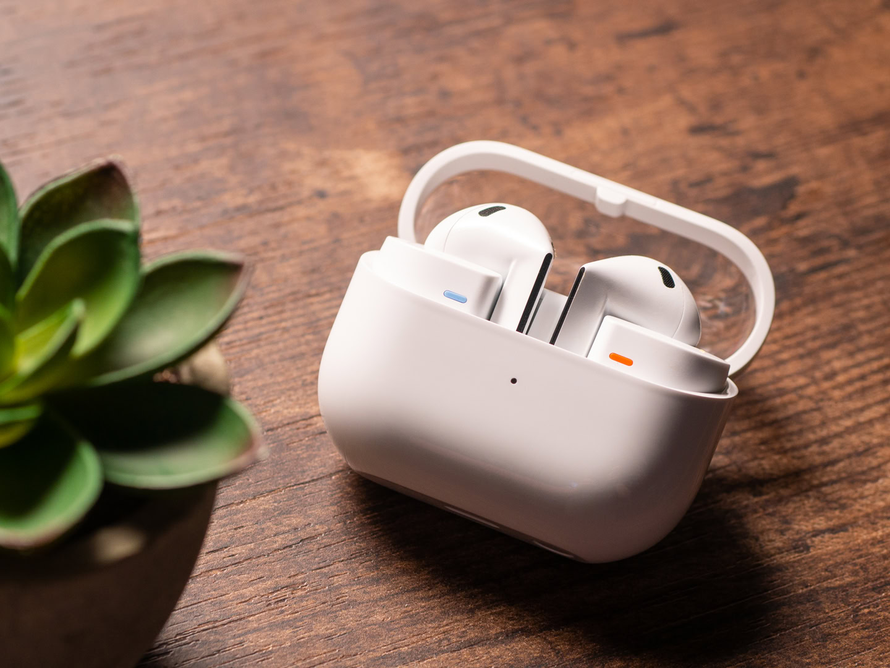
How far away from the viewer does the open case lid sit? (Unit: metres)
0.241 meters
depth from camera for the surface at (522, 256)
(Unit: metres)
0.223 meters
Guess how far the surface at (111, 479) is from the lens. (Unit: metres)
0.170 meters
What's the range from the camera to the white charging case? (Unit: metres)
0.210 meters
